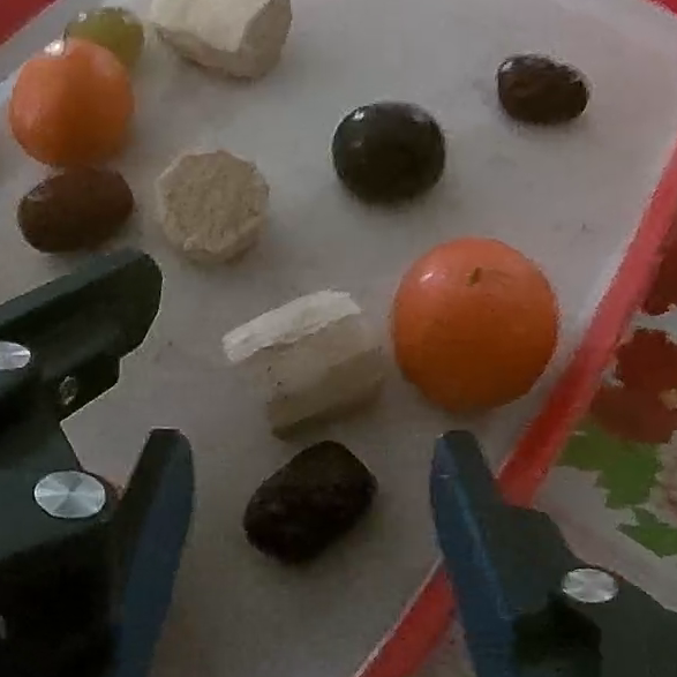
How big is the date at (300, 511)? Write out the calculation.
Physical span ≈ 2.7 cm
Endpoints: (255, 548), (363, 462)
Apparent span = √((363 − 255)² + (548 − 462)²) = 138 px
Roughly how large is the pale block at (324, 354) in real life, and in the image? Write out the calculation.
Physical span ≈ 2.5 cm
Endpoints: (259, 387), (374, 329)
Apparent span = √((374 − 259)² + (387 − 329)²) = 129 px
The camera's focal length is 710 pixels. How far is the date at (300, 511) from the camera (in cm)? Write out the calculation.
Distance = focal length × physical span ÷ apparent span = 710 × 2.7 ÷ 138 = 13.9 cm
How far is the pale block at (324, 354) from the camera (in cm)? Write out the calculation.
Distance = focal length × physical span ÷ apparent span = 710 × 2.5 ÷ 129 = 13.8 cm
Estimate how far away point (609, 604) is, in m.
0.07
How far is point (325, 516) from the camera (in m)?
0.13
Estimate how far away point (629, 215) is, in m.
0.17
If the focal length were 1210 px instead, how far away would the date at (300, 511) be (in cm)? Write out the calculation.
Distance = focal length × physical span ÷ apparent span = 1210 × 2.7 ÷ 138 = 23.7 cm
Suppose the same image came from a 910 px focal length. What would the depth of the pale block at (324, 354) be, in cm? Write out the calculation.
Distance = focal length × physical span ÷ apparent span = 910 × 2.5 ÷ 129 = 17.6 cm
